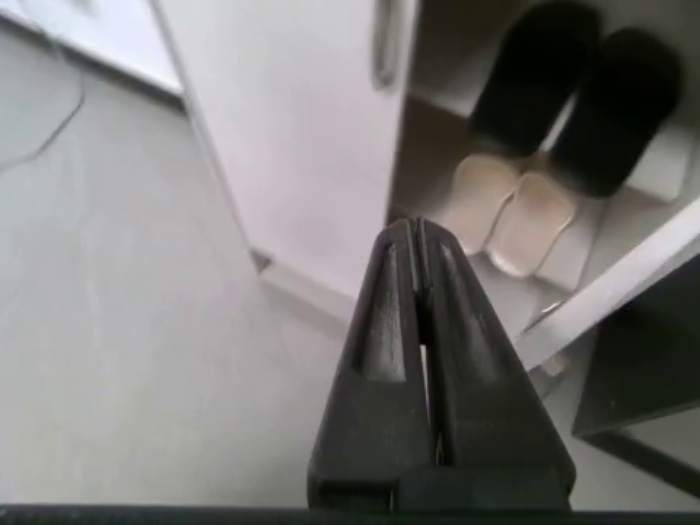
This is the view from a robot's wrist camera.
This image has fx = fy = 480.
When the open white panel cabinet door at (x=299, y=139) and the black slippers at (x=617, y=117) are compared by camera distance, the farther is the open white panel cabinet door.
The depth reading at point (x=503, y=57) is 51.0 cm.
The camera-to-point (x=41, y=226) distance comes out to 118.0 cm.
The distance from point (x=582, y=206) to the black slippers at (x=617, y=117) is 25.9 cm.
